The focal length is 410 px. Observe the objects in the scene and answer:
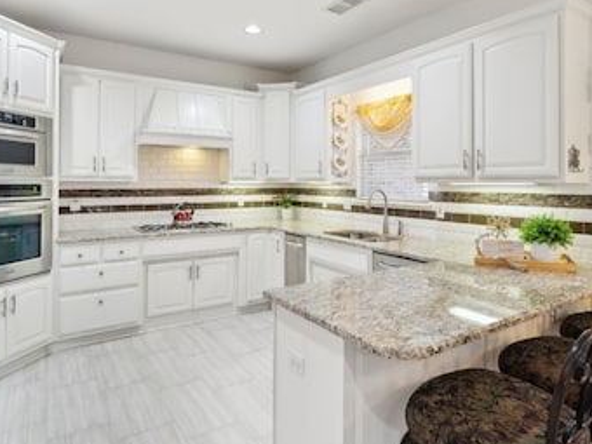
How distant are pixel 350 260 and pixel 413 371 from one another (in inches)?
75.1

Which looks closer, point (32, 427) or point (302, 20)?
point (32, 427)

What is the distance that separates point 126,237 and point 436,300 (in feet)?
9.48

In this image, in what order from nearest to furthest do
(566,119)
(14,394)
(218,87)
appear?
(566,119)
(14,394)
(218,87)

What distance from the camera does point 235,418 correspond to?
98.8 inches

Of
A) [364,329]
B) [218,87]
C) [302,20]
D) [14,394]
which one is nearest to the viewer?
[364,329]

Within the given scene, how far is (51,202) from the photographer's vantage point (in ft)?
11.0

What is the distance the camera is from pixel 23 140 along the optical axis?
310cm

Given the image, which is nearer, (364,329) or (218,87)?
(364,329)

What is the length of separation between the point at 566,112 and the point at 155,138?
3376 mm

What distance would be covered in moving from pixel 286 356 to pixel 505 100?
1.97 m

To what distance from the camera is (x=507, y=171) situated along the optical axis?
243 centimetres

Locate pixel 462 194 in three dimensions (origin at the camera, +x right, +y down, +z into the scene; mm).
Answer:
(1305, -232, 3155)

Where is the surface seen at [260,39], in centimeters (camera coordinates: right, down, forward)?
(-33, -178, 389)

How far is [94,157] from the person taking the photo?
148 inches

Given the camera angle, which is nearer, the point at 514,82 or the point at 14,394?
the point at 514,82

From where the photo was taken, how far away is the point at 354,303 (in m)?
1.54

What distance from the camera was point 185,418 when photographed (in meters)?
2.53

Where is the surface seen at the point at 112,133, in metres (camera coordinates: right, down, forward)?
(-1.66, -0.83, 3.82)

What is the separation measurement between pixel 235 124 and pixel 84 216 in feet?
5.71

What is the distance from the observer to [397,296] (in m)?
1.64

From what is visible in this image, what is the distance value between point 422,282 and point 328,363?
27.0 inches

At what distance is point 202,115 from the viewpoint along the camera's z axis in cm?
426
